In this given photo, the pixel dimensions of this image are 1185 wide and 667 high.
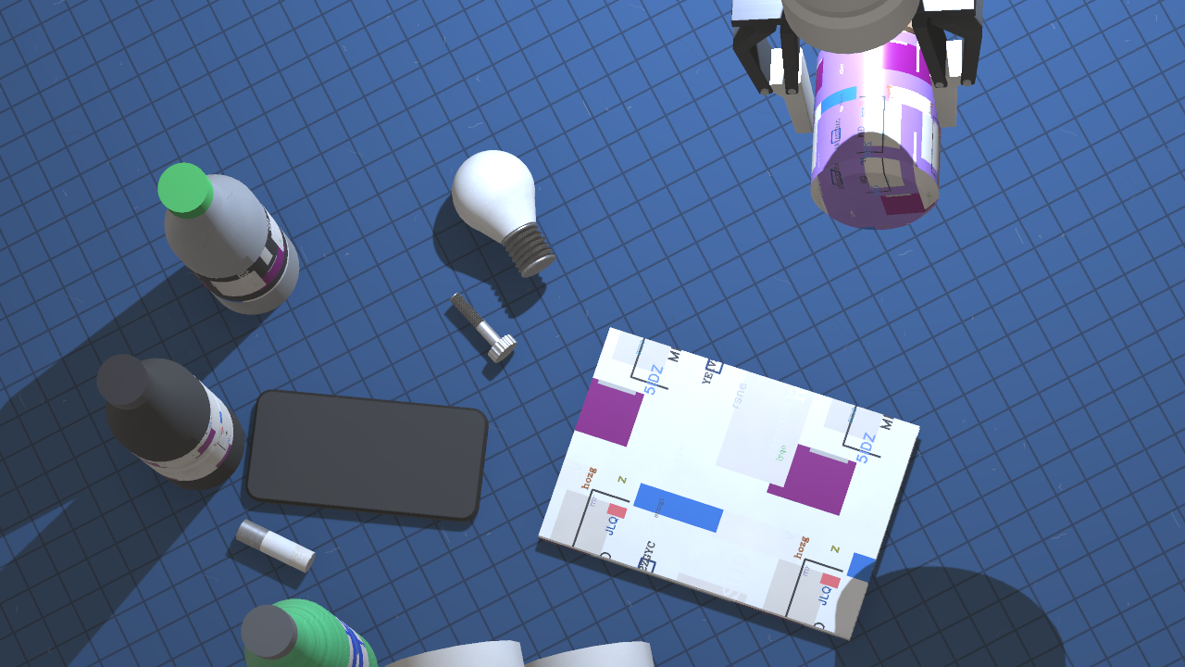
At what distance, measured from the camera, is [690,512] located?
244.4 cm

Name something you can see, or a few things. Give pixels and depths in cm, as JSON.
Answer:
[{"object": "battery", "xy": [275, 546], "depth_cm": 245.9}, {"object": "bolt", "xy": [485, 330], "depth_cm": 247.4}]

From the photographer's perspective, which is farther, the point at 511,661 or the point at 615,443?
the point at 615,443

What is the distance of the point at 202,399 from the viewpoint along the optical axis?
7.722 feet

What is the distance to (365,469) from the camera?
247.0cm

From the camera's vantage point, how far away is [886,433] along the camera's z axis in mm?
2442

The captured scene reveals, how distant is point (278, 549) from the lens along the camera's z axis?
8.067ft

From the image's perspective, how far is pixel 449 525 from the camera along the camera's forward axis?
8.090 ft

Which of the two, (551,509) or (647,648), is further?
(551,509)

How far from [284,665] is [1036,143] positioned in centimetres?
59.6

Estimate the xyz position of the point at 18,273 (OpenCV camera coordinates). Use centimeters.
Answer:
(-37.1, -3.9, 252.4)

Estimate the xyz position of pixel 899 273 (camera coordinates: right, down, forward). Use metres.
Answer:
(0.194, -0.038, 2.470)

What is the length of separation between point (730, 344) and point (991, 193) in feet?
0.628

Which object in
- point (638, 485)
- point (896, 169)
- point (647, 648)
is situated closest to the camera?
point (896, 169)

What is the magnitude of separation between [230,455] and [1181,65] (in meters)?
0.651

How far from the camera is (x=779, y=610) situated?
2427 mm

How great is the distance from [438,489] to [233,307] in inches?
6.95

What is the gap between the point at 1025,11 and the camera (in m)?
2.494
